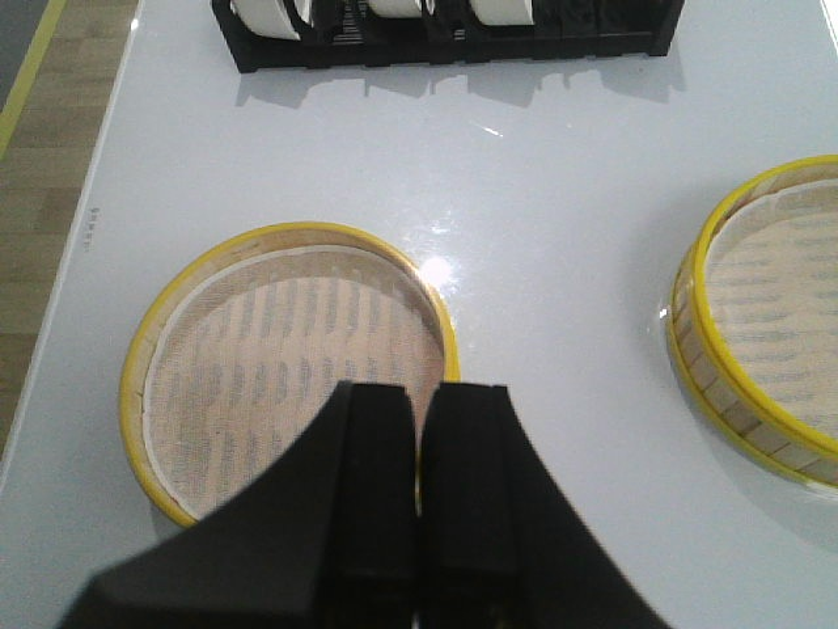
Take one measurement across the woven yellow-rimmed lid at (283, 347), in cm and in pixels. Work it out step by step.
Actual size: about 21.8 cm
Opposite edges: (122, 421), (426, 283)
Size in pixels = sqrt((426 - 122)^2 + (421 - 283)^2) = 334 px
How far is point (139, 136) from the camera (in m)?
0.608
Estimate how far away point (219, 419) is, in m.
0.450
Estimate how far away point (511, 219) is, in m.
0.531
